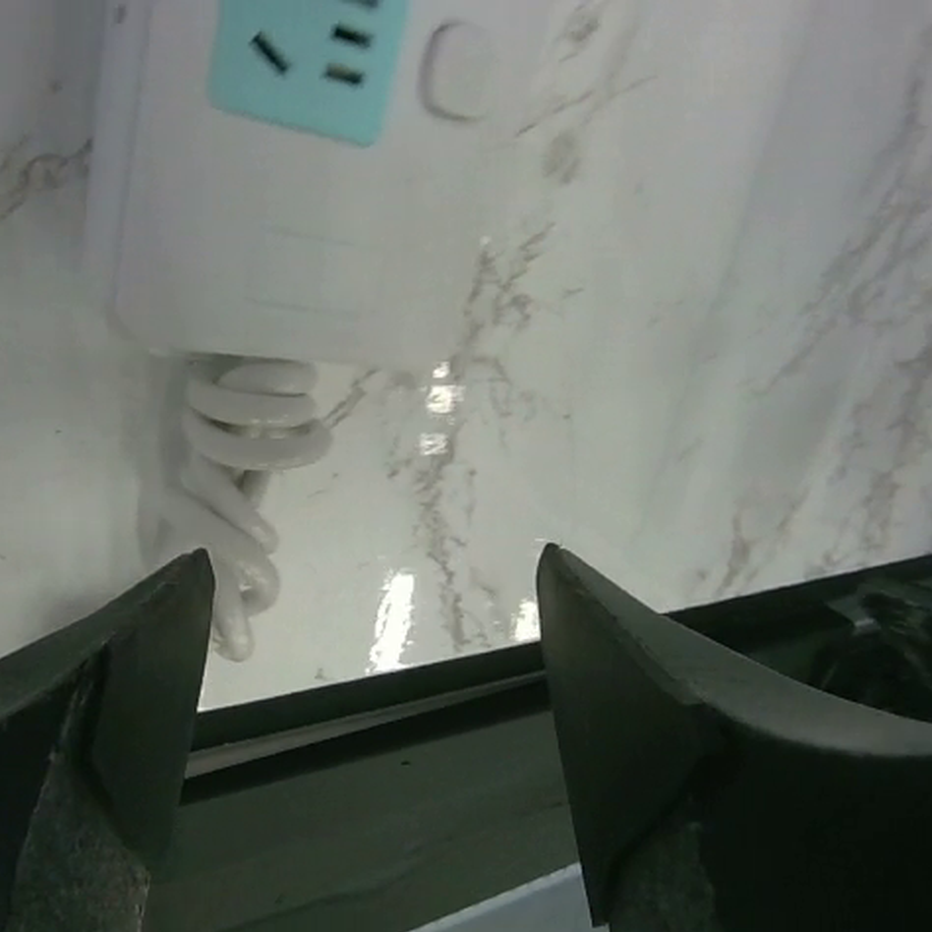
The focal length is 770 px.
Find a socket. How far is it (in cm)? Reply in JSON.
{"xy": [297, 63], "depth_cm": 13.3}
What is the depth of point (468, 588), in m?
0.26
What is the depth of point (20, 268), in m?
0.16
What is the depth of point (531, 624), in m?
0.29
